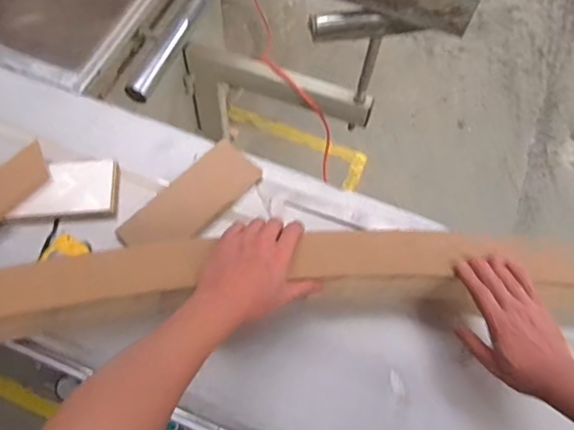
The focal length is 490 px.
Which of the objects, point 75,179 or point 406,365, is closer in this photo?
point 406,365

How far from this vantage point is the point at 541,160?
71.50 inches

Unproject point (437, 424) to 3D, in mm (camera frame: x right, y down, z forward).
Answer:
(190, 264, 620)

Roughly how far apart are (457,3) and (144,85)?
1.842ft

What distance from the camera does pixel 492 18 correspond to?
2135mm

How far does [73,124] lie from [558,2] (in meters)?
2.163

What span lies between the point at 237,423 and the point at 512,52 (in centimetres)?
198.1

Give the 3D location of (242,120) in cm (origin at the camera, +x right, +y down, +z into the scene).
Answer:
(-16.5, -35.4, 184.4)

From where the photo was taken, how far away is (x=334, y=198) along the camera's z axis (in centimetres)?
74.6

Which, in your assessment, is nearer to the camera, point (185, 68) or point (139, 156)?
point (139, 156)

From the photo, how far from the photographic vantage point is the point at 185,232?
0.725 meters

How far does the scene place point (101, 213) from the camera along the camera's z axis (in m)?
0.720

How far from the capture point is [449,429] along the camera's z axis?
2.035 feet

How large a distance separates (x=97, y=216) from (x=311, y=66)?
1535 millimetres

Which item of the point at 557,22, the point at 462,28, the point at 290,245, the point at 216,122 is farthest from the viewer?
the point at 557,22

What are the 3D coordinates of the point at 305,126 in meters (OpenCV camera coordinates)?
(0.071, -0.333, 1.851)

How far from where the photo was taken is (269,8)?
198.6cm

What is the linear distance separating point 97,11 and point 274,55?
122.7 centimetres

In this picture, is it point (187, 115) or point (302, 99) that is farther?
point (187, 115)

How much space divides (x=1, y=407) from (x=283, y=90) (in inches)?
48.95

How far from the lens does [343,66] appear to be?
2028mm

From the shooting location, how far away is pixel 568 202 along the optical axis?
69.66 inches

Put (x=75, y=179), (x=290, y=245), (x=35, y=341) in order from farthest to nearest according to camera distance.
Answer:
(x=75, y=179) → (x=35, y=341) → (x=290, y=245)
